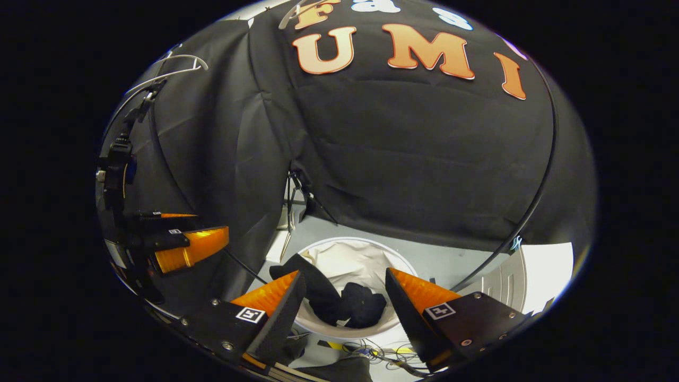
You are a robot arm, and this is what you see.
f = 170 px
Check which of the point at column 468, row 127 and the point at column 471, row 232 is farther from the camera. The point at column 471, row 232 is deeper.
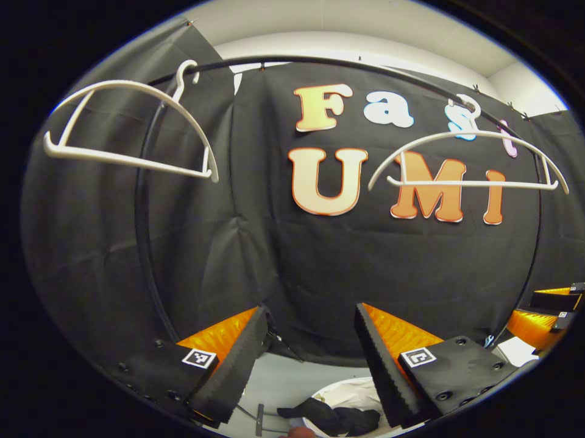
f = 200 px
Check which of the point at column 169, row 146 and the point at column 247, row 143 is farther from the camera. The point at column 247, row 143 is deeper.
